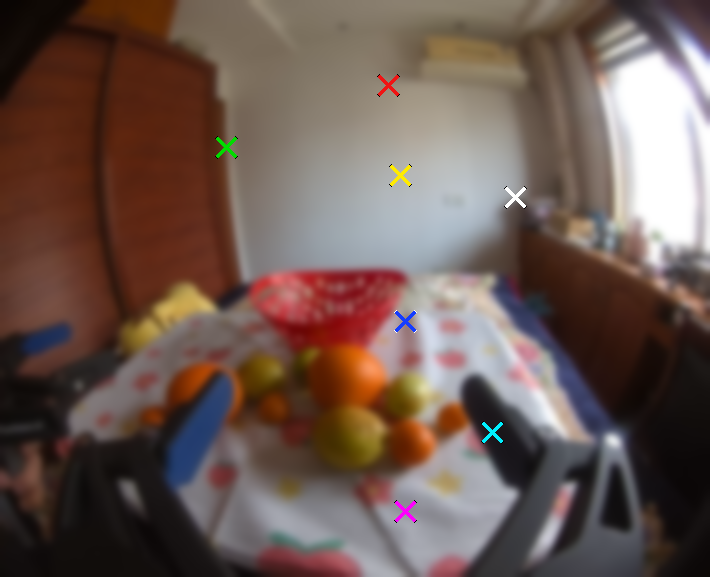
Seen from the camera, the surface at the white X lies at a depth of 1861 mm.
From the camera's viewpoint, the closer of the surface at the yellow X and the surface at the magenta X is the surface at the magenta X.
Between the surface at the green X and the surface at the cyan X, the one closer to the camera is the surface at the cyan X.
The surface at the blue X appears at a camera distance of 495 mm.
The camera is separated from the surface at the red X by 1732 mm.
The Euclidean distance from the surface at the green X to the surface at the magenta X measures 2711 mm.
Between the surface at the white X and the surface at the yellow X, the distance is 1004 mm.
